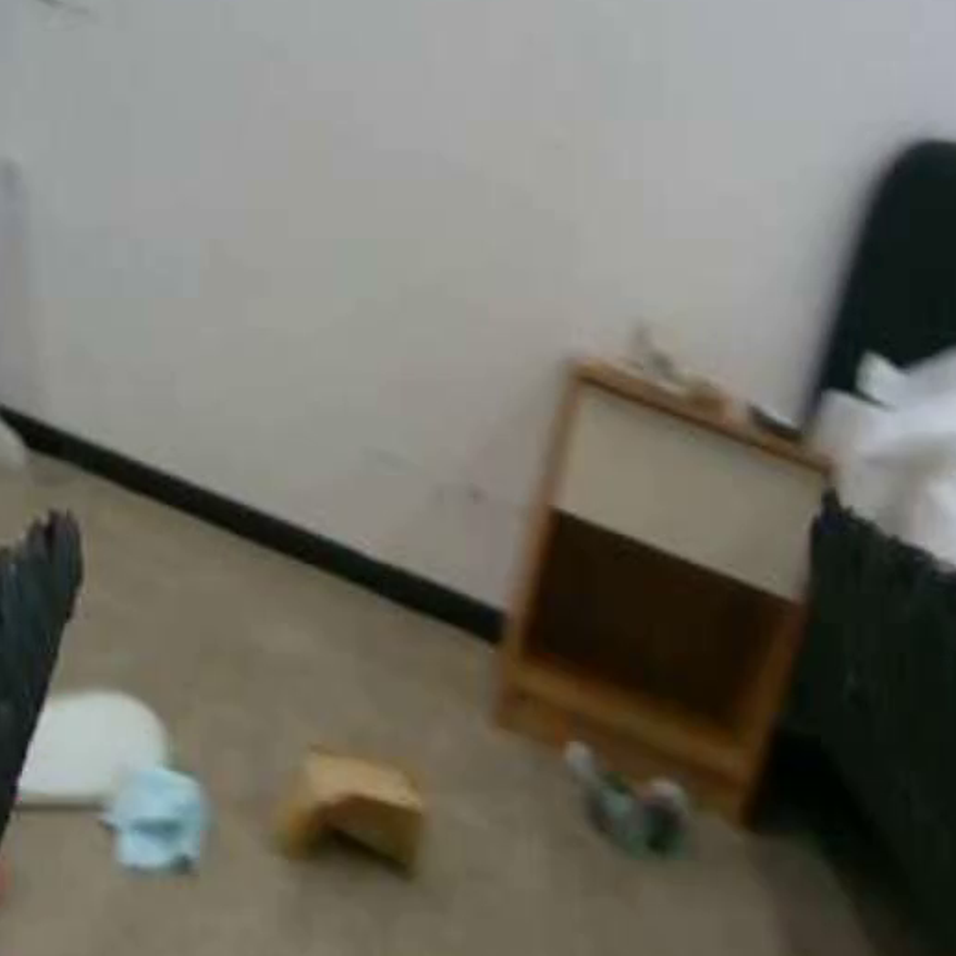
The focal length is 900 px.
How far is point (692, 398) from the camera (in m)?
1.30
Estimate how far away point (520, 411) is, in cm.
162.6
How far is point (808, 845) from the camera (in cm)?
133.6
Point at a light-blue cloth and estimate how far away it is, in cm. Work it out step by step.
Pixel: (158, 814)
Endpoints: (104, 818), (208, 818)
Span in pixels = 208 - 104 = 104 px
True span ≈ 10.3 cm
Depth = focal length × true span / span in pixels = 900 × 10.3 / 104 = 89.1 cm
